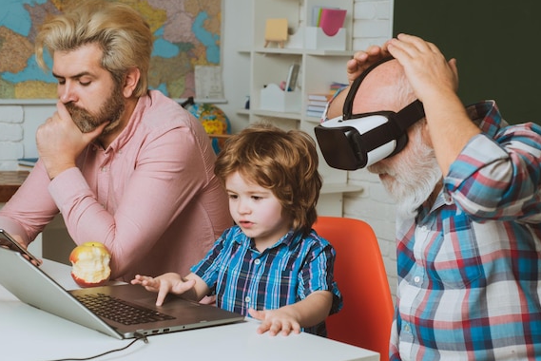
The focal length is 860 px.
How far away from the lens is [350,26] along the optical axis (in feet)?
13.0

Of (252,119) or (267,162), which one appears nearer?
(267,162)

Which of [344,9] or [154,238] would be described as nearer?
[154,238]

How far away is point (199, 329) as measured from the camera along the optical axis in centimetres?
147

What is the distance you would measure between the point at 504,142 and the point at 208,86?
3221 millimetres

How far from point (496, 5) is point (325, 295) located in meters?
1.85

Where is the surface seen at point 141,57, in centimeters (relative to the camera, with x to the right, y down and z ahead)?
(-34, -32, 225)

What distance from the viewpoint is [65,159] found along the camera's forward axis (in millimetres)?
2105

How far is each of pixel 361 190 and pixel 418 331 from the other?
2.59 meters

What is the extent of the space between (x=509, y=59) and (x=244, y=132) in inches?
59.1

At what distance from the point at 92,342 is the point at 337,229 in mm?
799

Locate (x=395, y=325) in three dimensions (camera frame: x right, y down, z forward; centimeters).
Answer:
(22, 26, 152)

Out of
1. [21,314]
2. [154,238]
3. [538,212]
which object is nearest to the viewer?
[538,212]

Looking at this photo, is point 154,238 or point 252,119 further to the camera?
point 252,119

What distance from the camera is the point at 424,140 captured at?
135 centimetres

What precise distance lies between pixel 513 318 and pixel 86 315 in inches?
26.6

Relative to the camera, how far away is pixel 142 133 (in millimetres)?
2171

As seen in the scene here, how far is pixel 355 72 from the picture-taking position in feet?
4.91

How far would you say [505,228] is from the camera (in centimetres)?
129

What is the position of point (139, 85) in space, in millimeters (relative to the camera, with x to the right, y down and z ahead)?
(-344, -248, 2258)

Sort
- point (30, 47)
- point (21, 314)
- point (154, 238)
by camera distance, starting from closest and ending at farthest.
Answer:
point (21, 314)
point (154, 238)
point (30, 47)

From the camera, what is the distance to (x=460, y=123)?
119 cm

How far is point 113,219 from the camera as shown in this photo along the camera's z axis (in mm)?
2020
